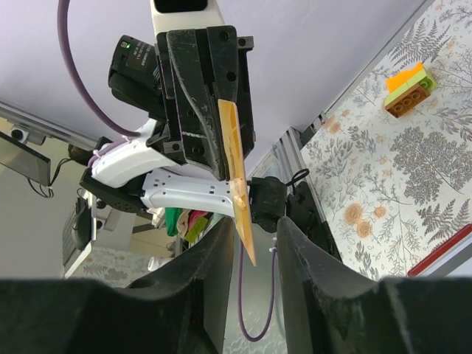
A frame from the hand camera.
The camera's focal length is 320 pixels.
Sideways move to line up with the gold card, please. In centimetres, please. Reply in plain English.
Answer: Measured sideways from the fingers, the position of the gold card is 1.4 cm to the left.
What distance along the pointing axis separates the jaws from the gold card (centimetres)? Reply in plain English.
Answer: Ignoring sideways offset, the gold card is ahead of the fingertips along the gripper's pointing direction by 5.3 cm.
